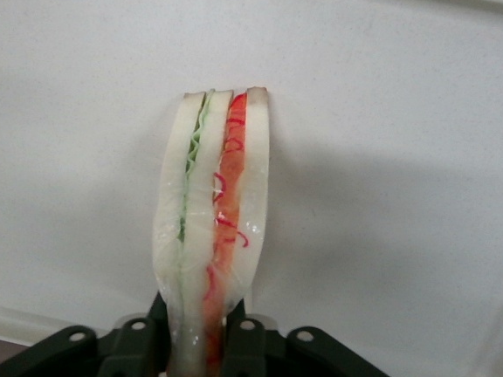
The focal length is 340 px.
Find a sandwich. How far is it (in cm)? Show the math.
Location: (212, 229)
Edges: (152, 237), (262, 244)
Span in pixels = sqrt((262 - 152)^2 + (244 - 237)^2) = 110 px
Real span ≈ 4.3 cm
Distance = focal length * real span / span in pixels = 340 * 4.3 / 110 = 13.3 cm
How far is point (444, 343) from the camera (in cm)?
22.2
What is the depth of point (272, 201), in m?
0.205
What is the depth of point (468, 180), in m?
0.191
